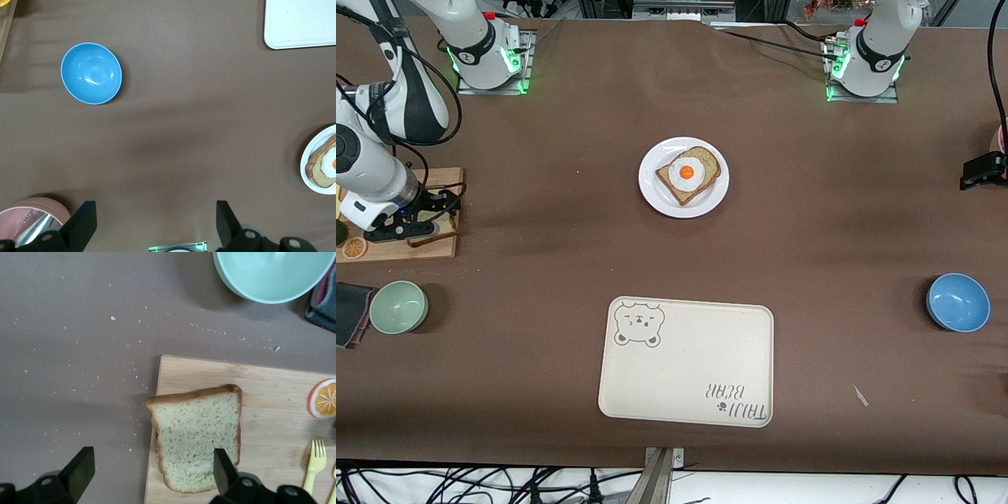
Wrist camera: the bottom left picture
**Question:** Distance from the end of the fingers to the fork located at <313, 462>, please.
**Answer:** approx 10.2 inches

